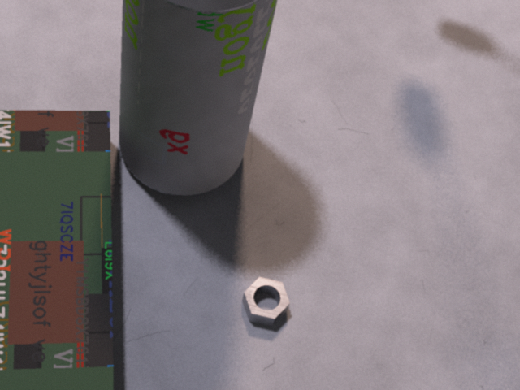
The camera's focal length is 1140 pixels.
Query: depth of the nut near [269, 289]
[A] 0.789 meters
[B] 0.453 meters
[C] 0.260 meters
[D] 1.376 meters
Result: B
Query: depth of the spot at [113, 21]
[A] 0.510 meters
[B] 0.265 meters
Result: A
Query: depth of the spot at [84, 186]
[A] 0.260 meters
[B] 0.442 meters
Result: B
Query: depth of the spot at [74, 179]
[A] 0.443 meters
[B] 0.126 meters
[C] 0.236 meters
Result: A
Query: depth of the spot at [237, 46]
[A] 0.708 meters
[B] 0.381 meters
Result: B
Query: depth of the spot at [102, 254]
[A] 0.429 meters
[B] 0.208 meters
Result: A
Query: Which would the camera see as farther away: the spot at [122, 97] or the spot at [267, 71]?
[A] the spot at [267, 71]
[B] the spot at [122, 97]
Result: A
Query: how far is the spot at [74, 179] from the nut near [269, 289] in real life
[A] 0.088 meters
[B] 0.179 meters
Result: A
